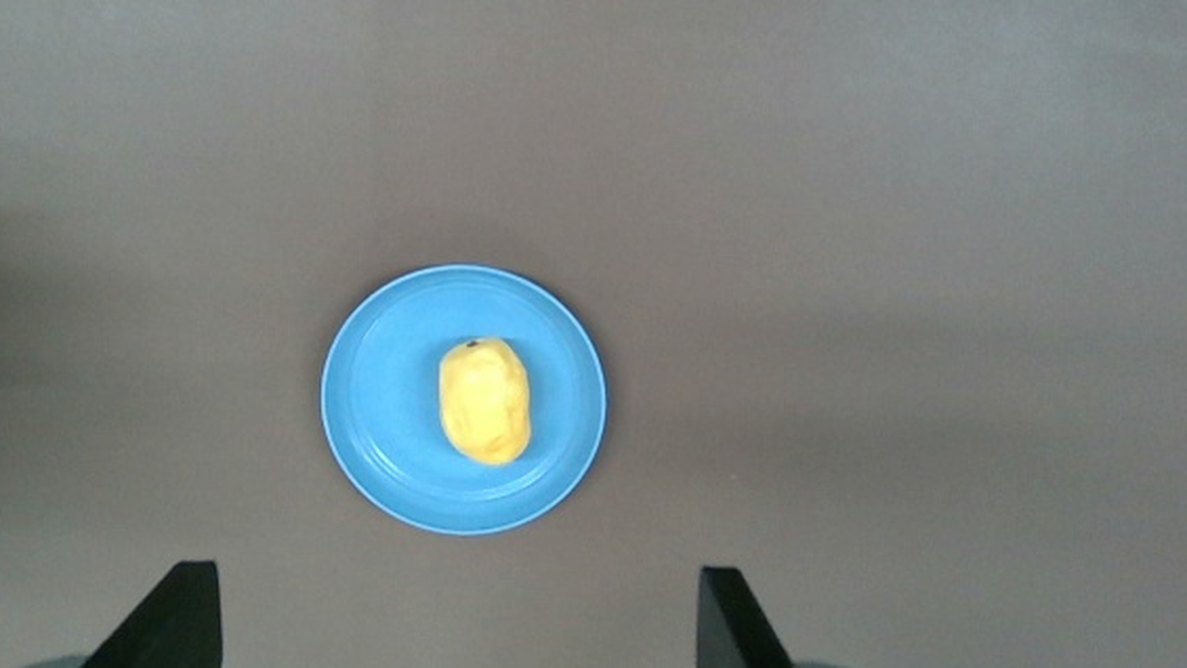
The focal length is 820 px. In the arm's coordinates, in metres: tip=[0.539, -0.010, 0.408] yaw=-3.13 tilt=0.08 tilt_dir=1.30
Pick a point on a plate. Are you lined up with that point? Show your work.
Plate: pixel (368, 423)
Spot straight below the gripper: (511, 260)
Offset right in the picture ≈ -0.105 m
Offset up in the picture ≈ -0.118 m
Picture right, in the arm's axes = (cos(yaw), sin(yaw)) = (cos(-3.13), sin(-3.13)) = (-1.000, -0.012)
Picture up, in the arm's axes = (-sin(yaw), cos(yaw)) = (0.012, -1.000)
Move = offset right × picture right + offset up × picture up = -0.105 × (-1.000, -0.012) + (-0.118) × (0.012, -1.000) = (0.104, 0.119) m
Target = tip + move = (0.539, -0.010) + (0.104, 0.119) = (0.643, 0.109) m
Distance to move = √(0.104² + 0.119²) = 0.158 m
Lined up (within 0.02 m)? 0.158 ≥ 0.02, so no
